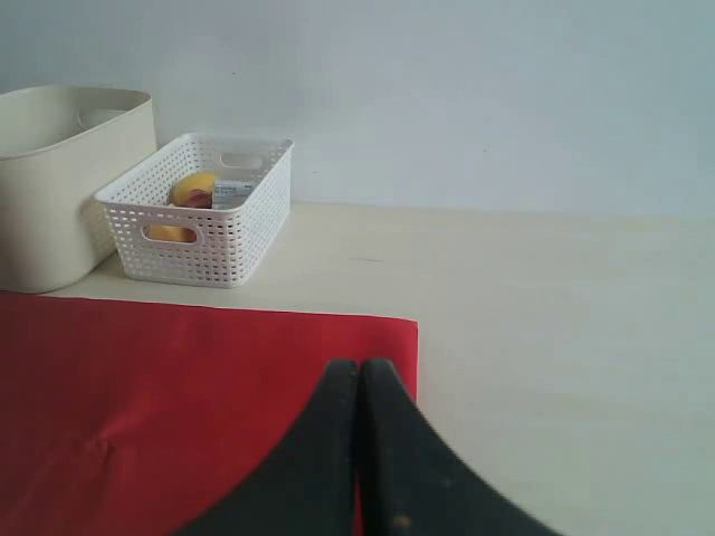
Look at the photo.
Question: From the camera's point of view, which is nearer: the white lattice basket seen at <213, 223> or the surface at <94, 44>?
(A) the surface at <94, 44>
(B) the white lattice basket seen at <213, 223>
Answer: B

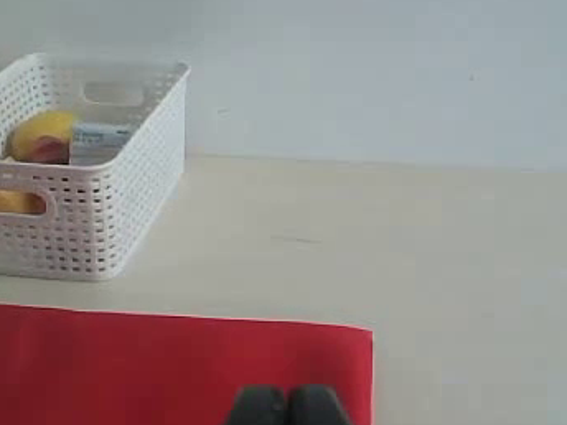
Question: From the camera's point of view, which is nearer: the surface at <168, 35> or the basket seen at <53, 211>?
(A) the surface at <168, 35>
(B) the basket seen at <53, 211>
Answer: B

